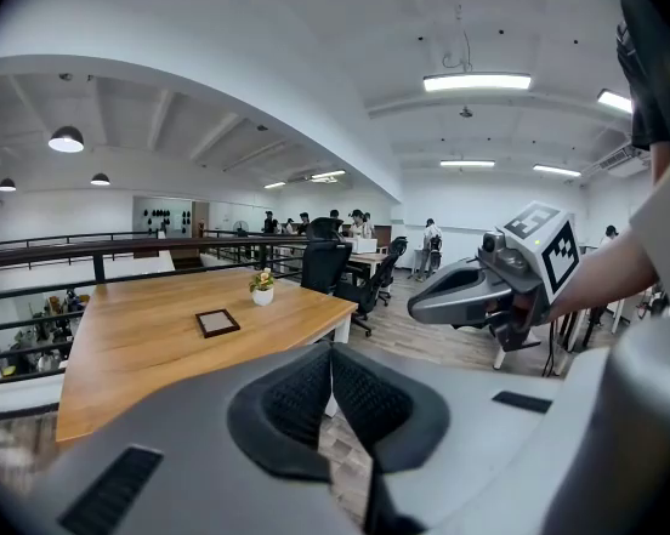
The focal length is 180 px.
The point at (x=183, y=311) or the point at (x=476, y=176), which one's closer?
point at (x=183, y=311)
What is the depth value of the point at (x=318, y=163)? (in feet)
16.7
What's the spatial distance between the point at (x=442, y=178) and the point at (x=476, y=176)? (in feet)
3.2
